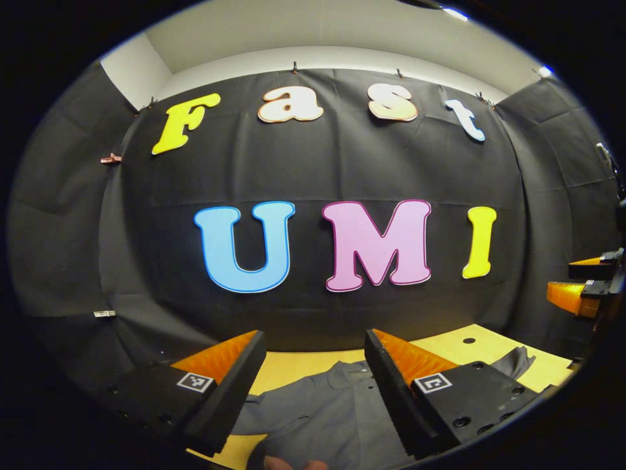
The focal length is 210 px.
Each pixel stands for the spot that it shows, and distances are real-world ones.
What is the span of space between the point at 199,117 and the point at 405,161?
2.635 feet

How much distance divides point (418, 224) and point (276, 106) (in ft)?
2.283

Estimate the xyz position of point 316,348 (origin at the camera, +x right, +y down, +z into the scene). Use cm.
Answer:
(1.2, 49.2, 69.3)

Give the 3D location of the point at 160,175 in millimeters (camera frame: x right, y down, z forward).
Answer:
(-580, -260, 606)

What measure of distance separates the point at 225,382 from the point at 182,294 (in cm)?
73.2

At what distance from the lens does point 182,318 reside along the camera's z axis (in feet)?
2.142

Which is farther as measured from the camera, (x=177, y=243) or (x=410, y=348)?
(x=177, y=243)

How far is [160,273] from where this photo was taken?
621 millimetres

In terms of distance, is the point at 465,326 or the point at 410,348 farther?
the point at 465,326

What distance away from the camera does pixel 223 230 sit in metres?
0.620

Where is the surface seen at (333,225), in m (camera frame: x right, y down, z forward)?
(0.062, -0.032, 0.622)

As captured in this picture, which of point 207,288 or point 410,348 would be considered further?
point 207,288

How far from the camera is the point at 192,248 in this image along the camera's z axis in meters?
0.622

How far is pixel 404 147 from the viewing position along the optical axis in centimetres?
63.2

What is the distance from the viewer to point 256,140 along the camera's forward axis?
0.627 metres

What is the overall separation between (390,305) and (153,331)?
36.89 inches

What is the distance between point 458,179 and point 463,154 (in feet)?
0.474

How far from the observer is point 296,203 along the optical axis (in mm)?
628

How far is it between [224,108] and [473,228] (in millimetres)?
1090

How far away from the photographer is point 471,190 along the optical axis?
24.40 inches

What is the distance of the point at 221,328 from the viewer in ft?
2.209
